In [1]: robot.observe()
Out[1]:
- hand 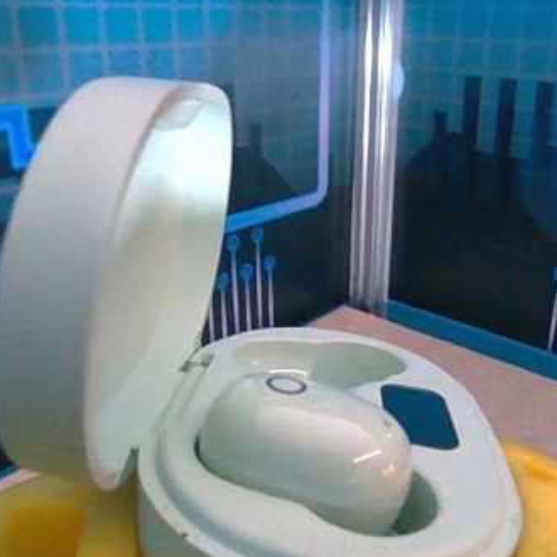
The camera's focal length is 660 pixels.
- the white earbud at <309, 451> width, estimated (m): 0.012
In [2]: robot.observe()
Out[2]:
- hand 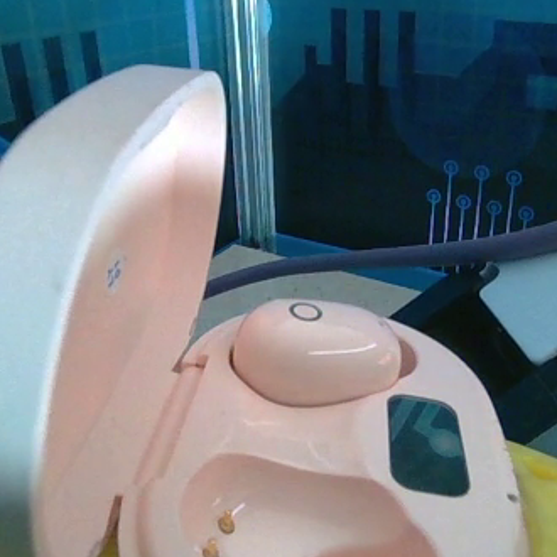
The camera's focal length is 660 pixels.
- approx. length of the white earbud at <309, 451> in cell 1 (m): 0.021
